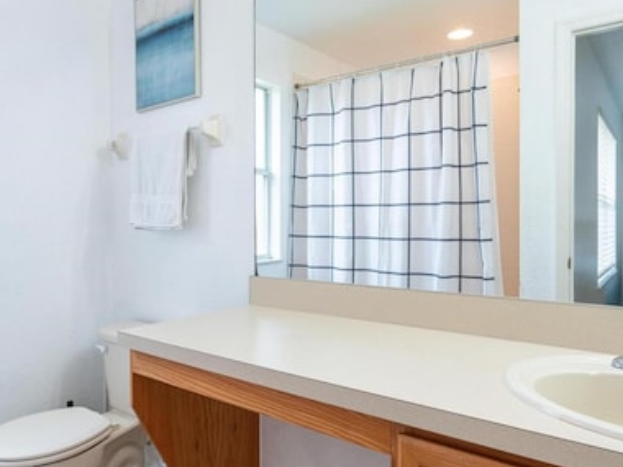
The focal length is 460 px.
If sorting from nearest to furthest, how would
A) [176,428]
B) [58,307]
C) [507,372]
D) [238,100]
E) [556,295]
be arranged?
1. [507,372]
2. [556,295]
3. [176,428]
4. [238,100]
5. [58,307]

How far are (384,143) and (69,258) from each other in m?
1.58

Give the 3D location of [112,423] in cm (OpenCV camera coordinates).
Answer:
(-81, 76, 185)

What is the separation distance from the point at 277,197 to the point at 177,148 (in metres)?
0.50

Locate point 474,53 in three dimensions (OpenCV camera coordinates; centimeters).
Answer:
(45, -51, 132)

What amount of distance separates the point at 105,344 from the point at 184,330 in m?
0.88

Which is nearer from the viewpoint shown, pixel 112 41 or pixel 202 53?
pixel 202 53

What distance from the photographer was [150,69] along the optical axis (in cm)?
205

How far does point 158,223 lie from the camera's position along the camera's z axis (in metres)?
1.94

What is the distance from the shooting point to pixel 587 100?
119 centimetres

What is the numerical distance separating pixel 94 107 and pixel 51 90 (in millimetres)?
218

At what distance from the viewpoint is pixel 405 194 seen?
4.90ft

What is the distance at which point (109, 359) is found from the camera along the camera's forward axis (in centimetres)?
200

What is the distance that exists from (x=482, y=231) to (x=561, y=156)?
27cm

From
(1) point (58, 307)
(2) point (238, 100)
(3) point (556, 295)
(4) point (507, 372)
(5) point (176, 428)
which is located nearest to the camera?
(4) point (507, 372)

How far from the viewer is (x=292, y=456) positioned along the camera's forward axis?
65.4 inches

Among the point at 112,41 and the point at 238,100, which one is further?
the point at 112,41

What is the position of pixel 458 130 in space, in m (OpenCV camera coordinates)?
(0.42, -0.31, 1.39)

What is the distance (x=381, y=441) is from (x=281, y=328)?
544 mm

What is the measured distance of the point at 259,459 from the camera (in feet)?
5.74

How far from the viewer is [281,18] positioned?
1.66 metres

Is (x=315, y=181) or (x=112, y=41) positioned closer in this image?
(x=315, y=181)

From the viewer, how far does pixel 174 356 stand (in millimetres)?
1194
